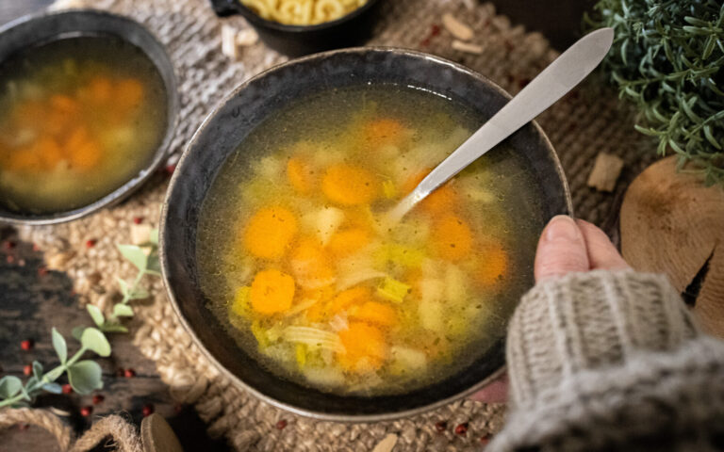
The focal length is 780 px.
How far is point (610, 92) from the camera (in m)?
0.45
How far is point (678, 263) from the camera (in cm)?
37.9
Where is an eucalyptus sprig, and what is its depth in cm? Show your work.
Location: (132, 288)
Opposite edges: (104, 330), (157, 230)
Apparent size = √((157 - 104)² + (330 - 230)²) = 113 px
Actual size ≈ 6.2 cm
Distance = focal length · actual size / apparent size = 780 · 6.2 / 113 = 42.8 cm
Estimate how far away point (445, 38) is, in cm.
47.6
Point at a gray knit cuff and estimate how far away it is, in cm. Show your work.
Location: (590, 327)
Opposite edges: (507, 355), (679, 297)
Apparent size = √((679 - 507)² + (355 - 297)²) = 182 px
Actual size ≈ 6.5 cm
Distance = focal length · actual size / apparent size = 780 · 6.5 / 182 = 27.9 cm
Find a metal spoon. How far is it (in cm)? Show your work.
Location: (516, 113)
Opposite edges: (386, 222), (612, 32)
Apparent size = √((612 - 386)² + (222 - 32)²) = 295 px
Actual size ≈ 12.8 cm
Distance = focal length · actual size / apparent size = 780 · 12.8 / 295 = 33.8 cm
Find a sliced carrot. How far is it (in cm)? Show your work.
Location: (350, 185)
Opposite edges: (321, 180), (378, 190)
Apparent size = √((378 - 321)² + (190 - 180)²) = 58 px
Actual size ≈ 2.7 cm
Distance = focal length · actual size / apparent size = 780 · 2.7 / 58 = 36.3 cm
